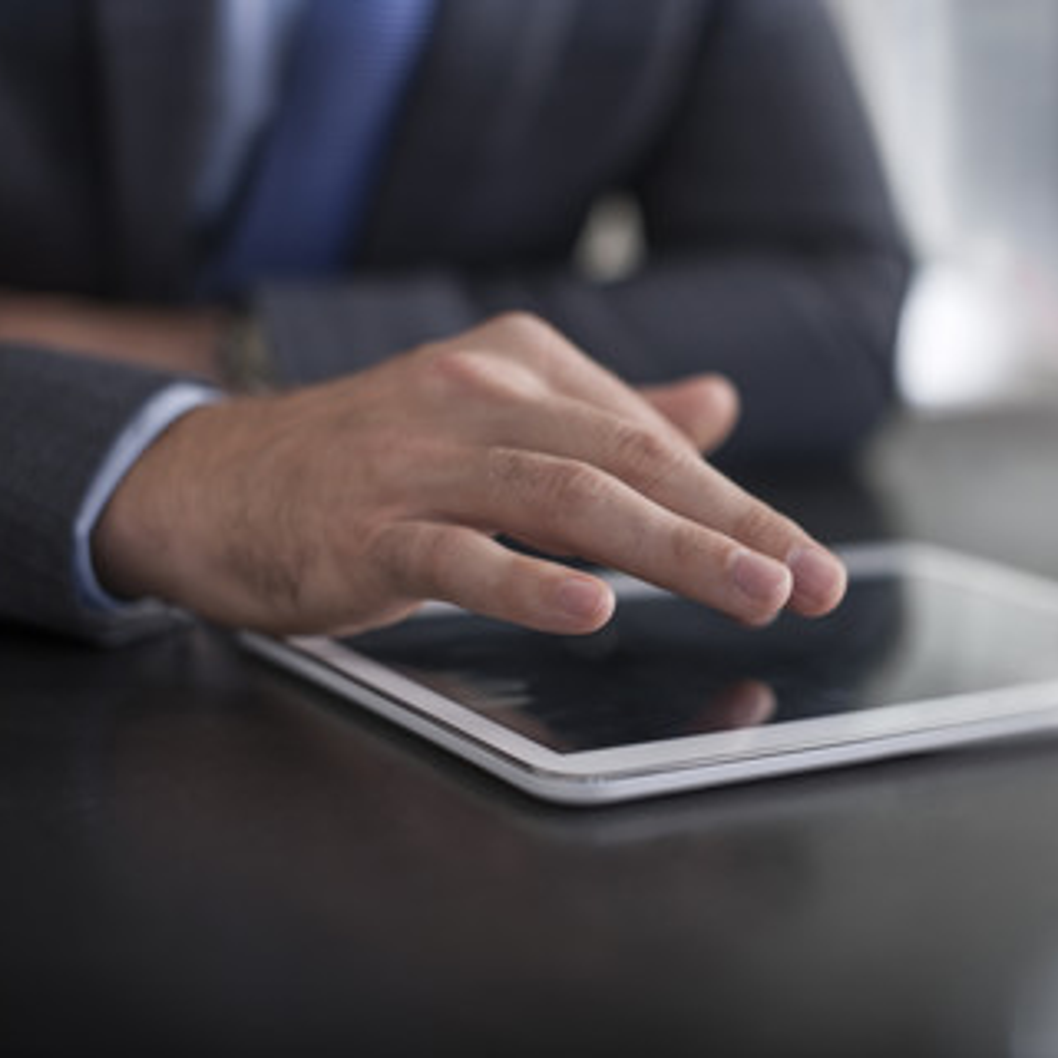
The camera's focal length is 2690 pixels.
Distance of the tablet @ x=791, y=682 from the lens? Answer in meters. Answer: about 0.617m
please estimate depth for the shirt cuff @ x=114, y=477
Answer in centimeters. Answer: about 70.2cm
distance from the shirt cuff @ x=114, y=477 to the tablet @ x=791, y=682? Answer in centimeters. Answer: about 20.2cm
